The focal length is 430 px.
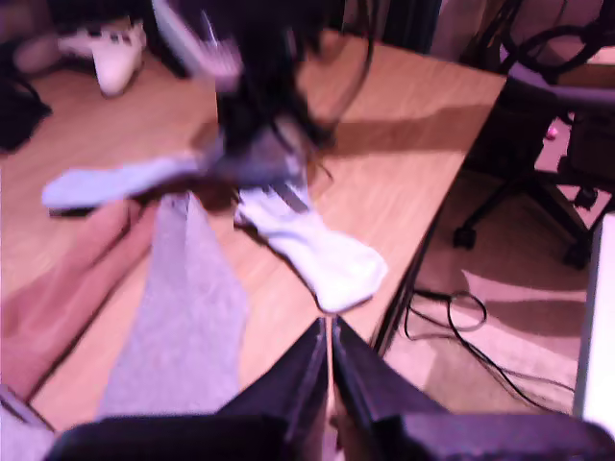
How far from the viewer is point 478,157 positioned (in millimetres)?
1753

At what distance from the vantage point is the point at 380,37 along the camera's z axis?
1.881 m

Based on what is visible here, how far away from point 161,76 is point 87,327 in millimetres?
400

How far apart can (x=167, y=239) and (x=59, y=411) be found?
14.0cm

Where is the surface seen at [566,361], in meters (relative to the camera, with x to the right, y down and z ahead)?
(0.693, 0.346, 1.201)

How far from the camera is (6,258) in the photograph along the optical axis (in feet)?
1.134

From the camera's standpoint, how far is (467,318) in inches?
50.28

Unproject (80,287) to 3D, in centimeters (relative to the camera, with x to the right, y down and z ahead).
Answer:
(-16.7, 3.7, 31.3)

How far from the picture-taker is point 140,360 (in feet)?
0.948

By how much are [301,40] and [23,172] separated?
307 mm

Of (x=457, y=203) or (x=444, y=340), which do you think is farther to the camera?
(x=457, y=203)

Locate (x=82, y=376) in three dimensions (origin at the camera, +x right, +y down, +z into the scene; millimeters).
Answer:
(-149, 91, 281)

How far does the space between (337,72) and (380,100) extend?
92 millimetres

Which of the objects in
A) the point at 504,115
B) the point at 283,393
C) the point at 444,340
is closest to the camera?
the point at 283,393

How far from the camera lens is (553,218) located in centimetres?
156.4

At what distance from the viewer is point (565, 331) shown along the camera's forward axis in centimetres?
127.4

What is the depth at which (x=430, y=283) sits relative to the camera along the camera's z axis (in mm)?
1363

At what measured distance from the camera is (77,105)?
520 millimetres

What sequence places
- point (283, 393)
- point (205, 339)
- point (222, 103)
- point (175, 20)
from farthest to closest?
point (222, 103) > point (205, 339) > point (175, 20) > point (283, 393)

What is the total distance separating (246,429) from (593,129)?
1789 millimetres

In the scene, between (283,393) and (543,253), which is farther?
(543,253)

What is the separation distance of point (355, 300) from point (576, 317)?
4.138 ft

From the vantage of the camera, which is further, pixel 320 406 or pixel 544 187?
pixel 544 187
